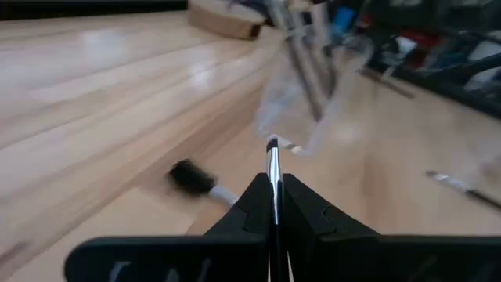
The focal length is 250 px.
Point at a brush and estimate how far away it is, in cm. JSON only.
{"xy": [196, 182], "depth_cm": 15.5}
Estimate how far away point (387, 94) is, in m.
0.423
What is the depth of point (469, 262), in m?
0.035
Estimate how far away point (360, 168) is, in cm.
22.3
